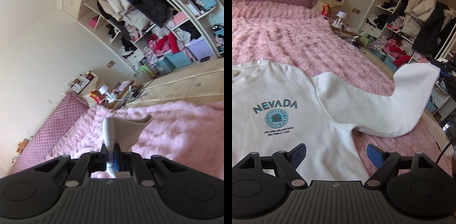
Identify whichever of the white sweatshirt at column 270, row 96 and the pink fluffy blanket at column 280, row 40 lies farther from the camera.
The pink fluffy blanket.
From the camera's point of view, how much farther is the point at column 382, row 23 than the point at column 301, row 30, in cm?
125.4cm.
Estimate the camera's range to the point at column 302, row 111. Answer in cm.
24.6cm.
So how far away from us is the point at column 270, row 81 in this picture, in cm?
26.4cm.
